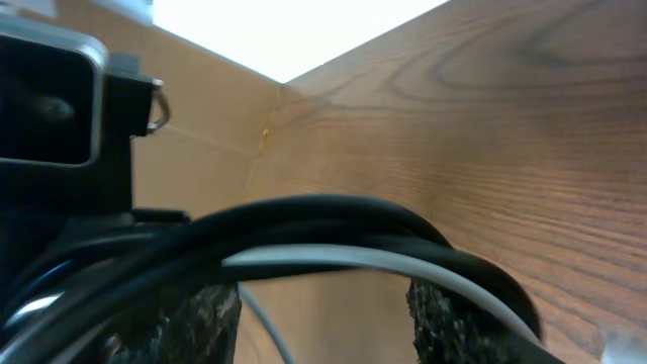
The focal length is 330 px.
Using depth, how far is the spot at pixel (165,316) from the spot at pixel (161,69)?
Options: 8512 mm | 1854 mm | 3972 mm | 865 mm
865 mm

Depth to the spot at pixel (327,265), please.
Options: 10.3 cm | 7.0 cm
7.0 cm

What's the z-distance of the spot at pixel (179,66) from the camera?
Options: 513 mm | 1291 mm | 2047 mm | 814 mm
814 mm

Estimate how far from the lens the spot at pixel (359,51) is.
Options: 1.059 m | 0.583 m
0.583 m

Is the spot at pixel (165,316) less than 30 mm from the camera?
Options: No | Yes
No

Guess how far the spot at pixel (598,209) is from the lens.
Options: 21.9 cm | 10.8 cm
21.9 cm

